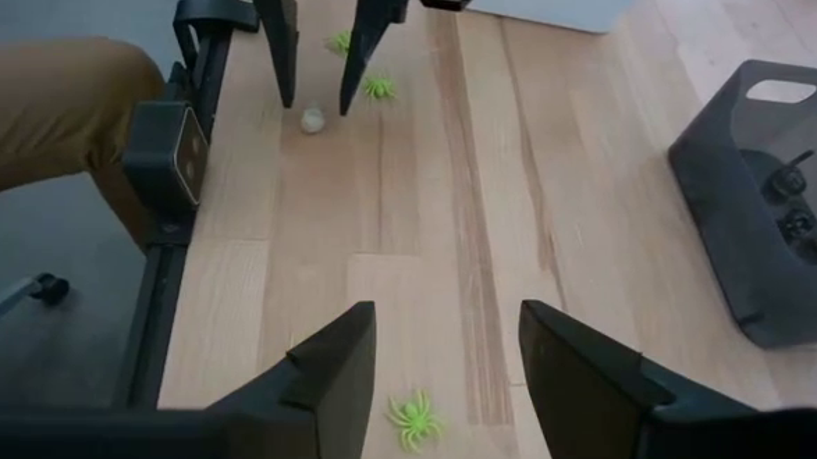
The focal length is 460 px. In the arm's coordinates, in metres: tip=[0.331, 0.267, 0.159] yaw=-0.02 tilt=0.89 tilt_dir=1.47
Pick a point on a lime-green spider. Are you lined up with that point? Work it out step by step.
Lime-green spider: at (412, 416)
Going straight down, the gripper lands at: (387, 424)
Gap right in the image ≈ 0.014 m
Gap up in the image ≈ 0.004 m
Image right, in the arm's axes = (cos(yaw), sin(yaw)) = (cos(-0.02), sin(-0.02)) = (1.000, -0.020)
Image up, in the arm's axes = (-sin(yaw), cos(yaw)) = (0.020, 1.000)
Move = gap right × image right + gap up × image up = 0.014 × (1.000, -0.020) + 0.004 × (0.020, 1.000) = (0.014, 0.004) m
Target = tip + move = (0.331, 0.267) + (0.014, 0.004) = (0.345, 0.271) m
Length of the move = √(0.014² + 0.004²) = 0.015 m
Lined up (within 0.02 m)? 0.015 < 0.02, so yes
